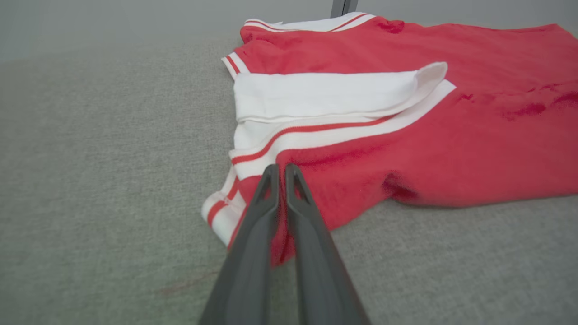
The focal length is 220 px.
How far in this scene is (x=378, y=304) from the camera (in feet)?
0.292

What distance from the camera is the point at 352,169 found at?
119mm

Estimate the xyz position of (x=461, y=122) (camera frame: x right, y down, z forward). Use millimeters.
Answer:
(115, -23, 145)

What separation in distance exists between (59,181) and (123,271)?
0.074 m

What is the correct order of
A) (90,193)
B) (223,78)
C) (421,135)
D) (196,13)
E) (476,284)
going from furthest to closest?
(196,13) → (223,78) → (421,135) → (90,193) → (476,284)

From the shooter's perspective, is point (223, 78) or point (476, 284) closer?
point (476, 284)

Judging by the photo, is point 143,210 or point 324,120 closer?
point 143,210

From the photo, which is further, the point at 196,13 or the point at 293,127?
the point at 196,13

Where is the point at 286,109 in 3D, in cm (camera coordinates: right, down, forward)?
(-0.1, -3.1, 14.7)

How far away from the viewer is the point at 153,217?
0.108 metres

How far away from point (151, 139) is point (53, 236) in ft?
0.225

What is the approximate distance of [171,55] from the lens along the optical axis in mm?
210

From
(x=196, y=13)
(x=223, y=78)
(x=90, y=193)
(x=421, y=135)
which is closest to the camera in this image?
(x=90, y=193)

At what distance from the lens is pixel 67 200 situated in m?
0.114

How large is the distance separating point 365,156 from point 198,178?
0.094 m

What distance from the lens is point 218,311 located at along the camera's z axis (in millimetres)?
50

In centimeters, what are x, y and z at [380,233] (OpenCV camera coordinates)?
(4.4, 3.7, 10.5)

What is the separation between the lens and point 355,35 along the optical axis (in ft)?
0.752

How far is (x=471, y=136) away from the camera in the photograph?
13.8cm

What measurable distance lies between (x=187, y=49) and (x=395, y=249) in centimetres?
24.3

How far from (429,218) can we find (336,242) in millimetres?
49

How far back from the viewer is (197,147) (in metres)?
0.135

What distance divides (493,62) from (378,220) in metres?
0.207
